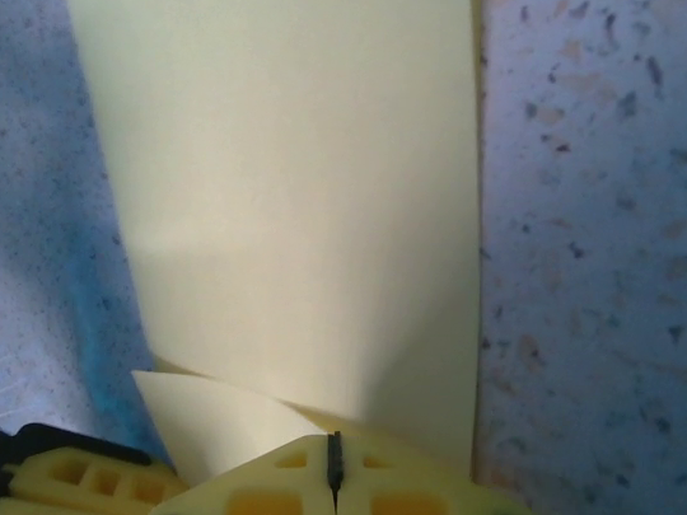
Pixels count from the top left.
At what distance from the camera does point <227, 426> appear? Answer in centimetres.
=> 12.8 centimetres
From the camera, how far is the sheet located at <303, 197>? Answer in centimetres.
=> 9.6 centimetres
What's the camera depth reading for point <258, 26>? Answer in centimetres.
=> 9.4 centimetres
